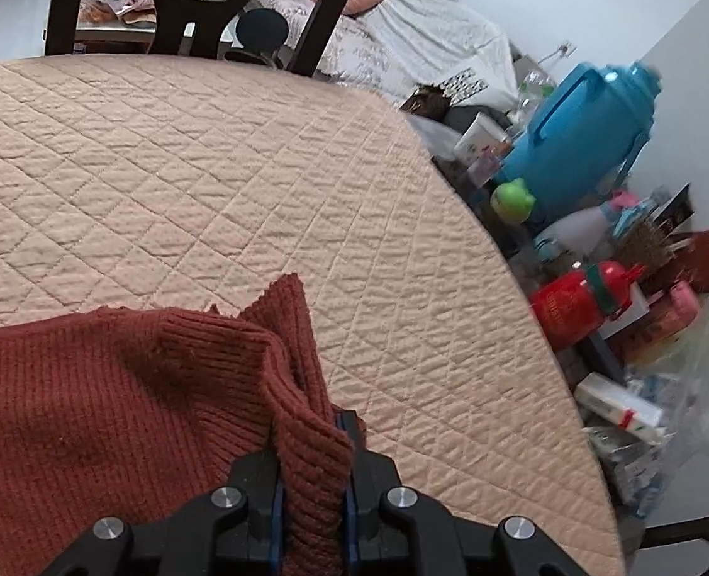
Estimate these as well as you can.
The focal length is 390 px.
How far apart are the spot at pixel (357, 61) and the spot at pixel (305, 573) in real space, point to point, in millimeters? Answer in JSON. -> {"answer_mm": 1849}
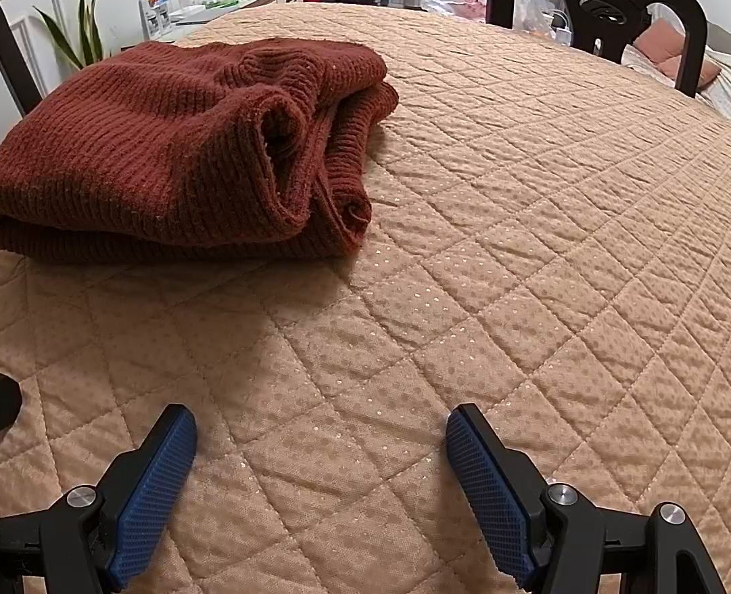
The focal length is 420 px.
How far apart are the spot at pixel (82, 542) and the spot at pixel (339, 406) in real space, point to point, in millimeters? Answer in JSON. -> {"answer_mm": 78}
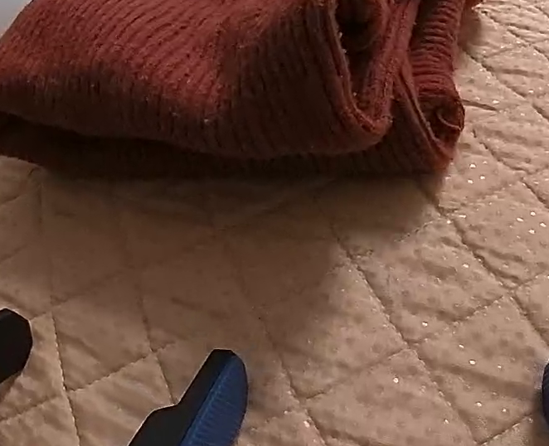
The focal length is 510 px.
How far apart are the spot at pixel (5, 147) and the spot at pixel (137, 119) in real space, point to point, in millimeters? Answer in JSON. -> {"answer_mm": 75}
